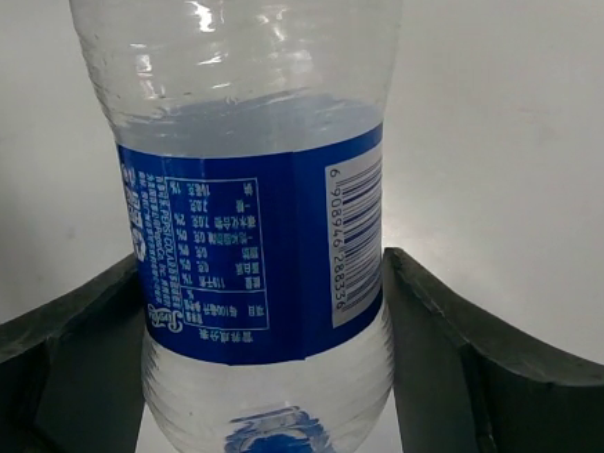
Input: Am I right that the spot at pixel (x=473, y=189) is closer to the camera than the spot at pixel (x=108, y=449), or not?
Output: no
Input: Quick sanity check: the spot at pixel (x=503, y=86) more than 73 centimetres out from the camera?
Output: no
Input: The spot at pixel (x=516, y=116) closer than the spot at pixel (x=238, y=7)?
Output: no
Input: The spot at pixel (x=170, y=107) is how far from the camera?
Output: 9.3 centimetres
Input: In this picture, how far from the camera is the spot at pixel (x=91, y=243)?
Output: 40.3 centimetres
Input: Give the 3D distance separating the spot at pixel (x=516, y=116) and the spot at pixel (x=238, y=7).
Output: 28.9 centimetres
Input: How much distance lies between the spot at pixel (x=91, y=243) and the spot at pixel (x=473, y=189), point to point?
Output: 27.3 centimetres
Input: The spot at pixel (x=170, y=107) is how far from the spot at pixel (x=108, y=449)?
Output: 6.7 centimetres
